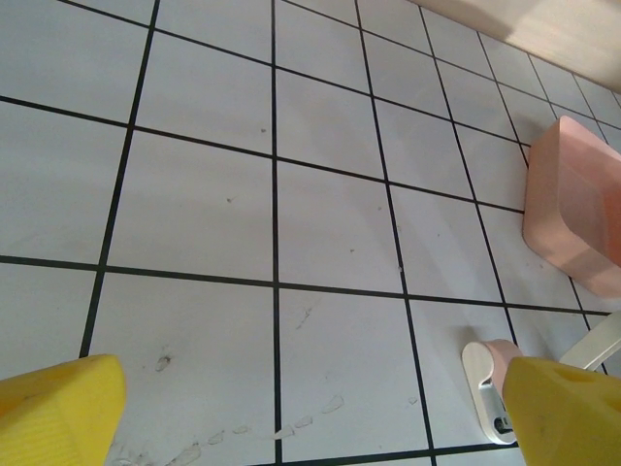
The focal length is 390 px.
Q1. Is the tray at 573,209 further back in the scene than the surface at 119,36? Write 1 for yes and 0 for no.
A1. 1

Q2. How far would I have to move to get from the surface at 119,36 to the tray at 573,209 in a straight line?
A2. 0.471 m

Q3. Which is further off, the surface at 209,172 or the surface at 139,222?
A3. the surface at 209,172

Q4. Give me the direct distance from the surface at 330,349 to the surface at 478,233.
A4. 0.188 m

